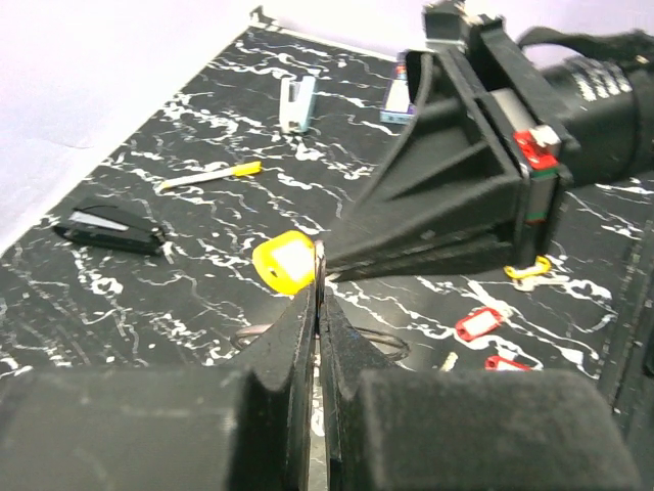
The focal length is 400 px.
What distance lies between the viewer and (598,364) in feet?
1.248

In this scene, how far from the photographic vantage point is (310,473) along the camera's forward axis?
36.3 cm

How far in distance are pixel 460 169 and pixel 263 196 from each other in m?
0.406

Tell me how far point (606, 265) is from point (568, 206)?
83 mm

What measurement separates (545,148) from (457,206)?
0.034 metres

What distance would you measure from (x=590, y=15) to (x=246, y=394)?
25.81 inches

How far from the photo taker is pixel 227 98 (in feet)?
2.166

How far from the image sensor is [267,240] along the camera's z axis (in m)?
0.502

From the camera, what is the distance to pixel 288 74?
673 millimetres

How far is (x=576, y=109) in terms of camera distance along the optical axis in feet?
0.511

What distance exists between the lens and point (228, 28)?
2.449ft

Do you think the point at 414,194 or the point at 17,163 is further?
the point at 17,163

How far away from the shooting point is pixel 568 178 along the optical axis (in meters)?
0.139

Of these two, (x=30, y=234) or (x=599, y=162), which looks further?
(x=30, y=234)

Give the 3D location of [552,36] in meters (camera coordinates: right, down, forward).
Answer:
(0.099, -0.090, 0.168)

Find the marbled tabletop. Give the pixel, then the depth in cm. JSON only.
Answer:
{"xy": [153, 307], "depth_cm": 47.3}

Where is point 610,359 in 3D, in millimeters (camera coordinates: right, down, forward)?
(281, 107, 381)

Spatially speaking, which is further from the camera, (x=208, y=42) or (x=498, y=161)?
(x=208, y=42)
